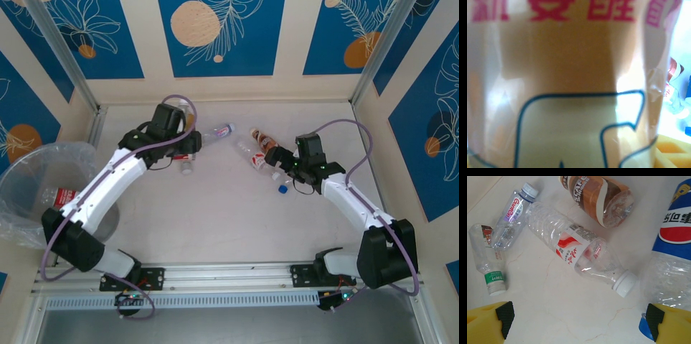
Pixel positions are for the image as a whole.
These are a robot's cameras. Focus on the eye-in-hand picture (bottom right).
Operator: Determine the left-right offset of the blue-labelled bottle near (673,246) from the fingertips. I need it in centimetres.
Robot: right 9.2
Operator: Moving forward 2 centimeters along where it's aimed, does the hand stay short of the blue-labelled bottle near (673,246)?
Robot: Yes
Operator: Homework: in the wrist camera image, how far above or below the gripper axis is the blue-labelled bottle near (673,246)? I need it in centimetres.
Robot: up 2.4
